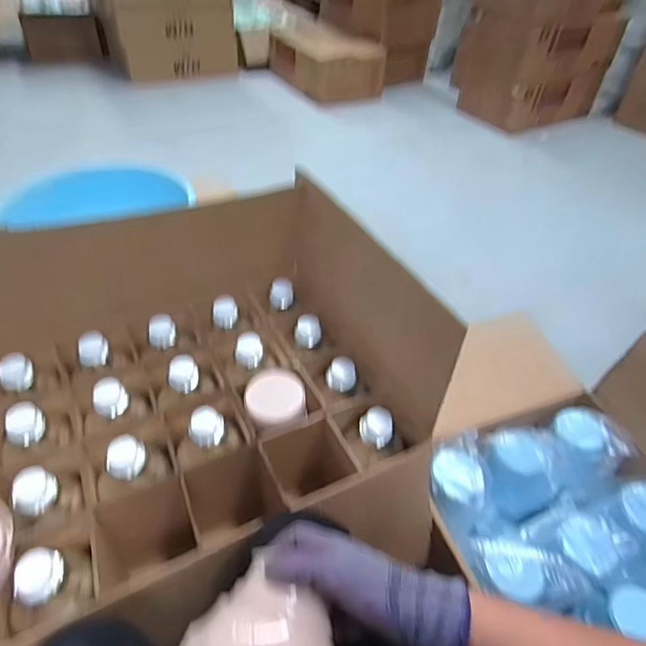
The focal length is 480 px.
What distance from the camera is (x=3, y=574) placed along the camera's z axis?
20.97 inches

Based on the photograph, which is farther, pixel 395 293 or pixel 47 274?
pixel 47 274

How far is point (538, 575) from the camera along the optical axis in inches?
28.04

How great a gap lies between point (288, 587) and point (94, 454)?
44.5 centimetres

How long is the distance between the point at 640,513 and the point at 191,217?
92.8 cm

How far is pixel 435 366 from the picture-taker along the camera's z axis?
0.647 metres

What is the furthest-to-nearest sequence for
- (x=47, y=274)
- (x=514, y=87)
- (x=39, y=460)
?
1. (x=514, y=87)
2. (x=47, y=274)
3. (x=39, y=460)

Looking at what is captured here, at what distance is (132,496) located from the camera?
0.675 m

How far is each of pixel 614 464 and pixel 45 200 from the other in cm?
119.9

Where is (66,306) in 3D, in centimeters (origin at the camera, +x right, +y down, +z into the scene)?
(-43.2, -2.8, 80.8)

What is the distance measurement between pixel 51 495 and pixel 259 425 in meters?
0.283

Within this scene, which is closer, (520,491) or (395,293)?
(395,293)

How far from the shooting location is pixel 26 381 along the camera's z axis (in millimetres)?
769

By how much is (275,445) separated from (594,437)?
1.921 ft

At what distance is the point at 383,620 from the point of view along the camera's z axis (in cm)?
37.3

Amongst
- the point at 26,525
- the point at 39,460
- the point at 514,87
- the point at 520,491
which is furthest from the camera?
the point at 514,87

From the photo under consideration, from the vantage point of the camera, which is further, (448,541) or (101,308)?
(101,308)

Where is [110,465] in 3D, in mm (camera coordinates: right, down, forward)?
(-289, 194, 652)

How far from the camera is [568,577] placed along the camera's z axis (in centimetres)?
70.6

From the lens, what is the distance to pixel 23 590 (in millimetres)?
532

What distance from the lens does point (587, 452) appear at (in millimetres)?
873

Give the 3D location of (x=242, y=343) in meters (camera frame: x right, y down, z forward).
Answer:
(-0.136, 0.035, 0.807)

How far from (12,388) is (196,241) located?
386 millimetres
